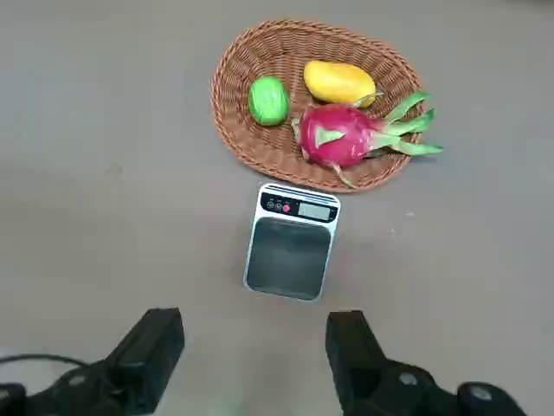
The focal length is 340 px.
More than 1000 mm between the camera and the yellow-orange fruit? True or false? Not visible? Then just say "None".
False.
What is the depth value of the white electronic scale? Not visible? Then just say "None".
612 mm.
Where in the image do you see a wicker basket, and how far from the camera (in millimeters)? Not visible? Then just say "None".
<232, 131>, 572 mm
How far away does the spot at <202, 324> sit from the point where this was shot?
663 mm.
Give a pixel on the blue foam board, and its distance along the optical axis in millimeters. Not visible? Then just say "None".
None
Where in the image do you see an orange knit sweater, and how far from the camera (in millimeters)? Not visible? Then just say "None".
None
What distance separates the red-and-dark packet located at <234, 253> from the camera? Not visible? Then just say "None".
None
